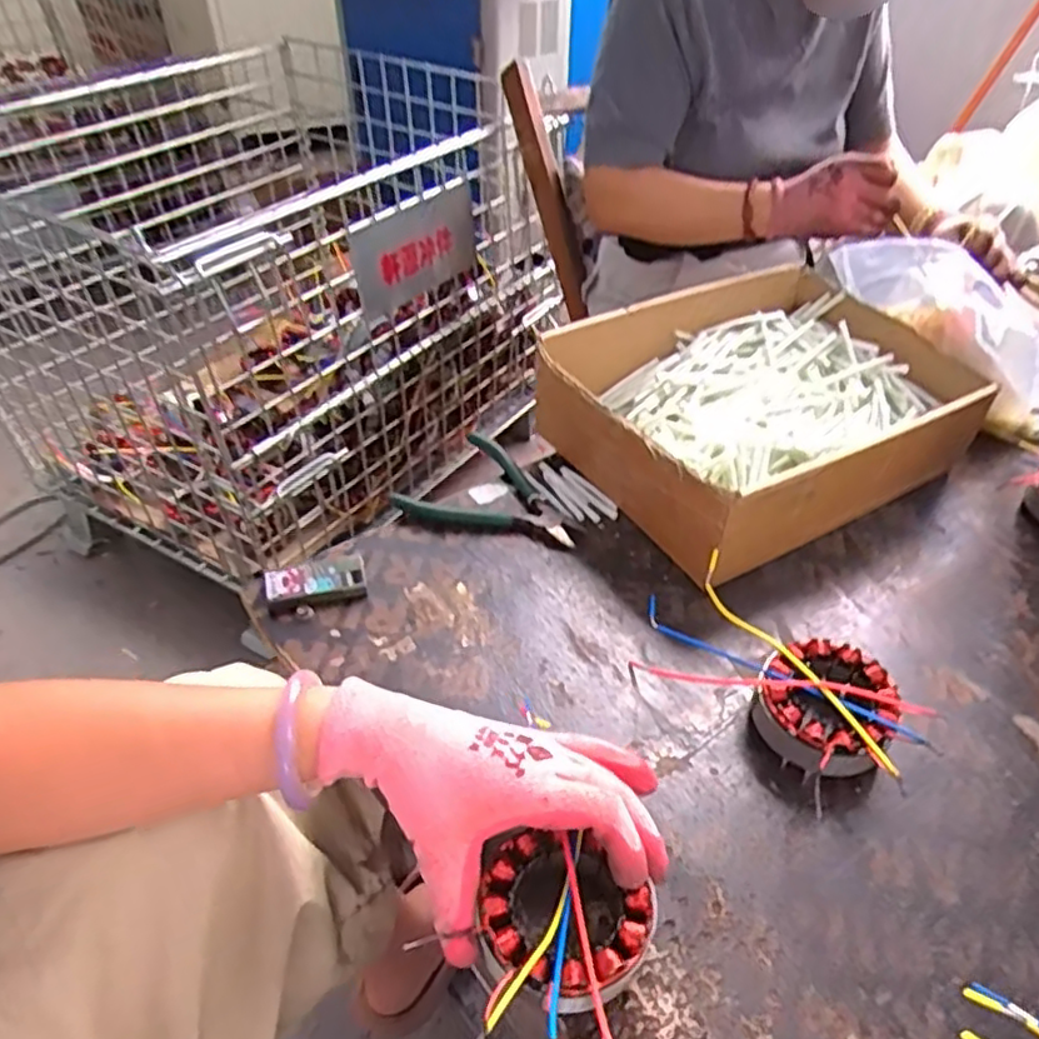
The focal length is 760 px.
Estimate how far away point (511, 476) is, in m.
0.61
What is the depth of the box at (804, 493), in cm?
65.6
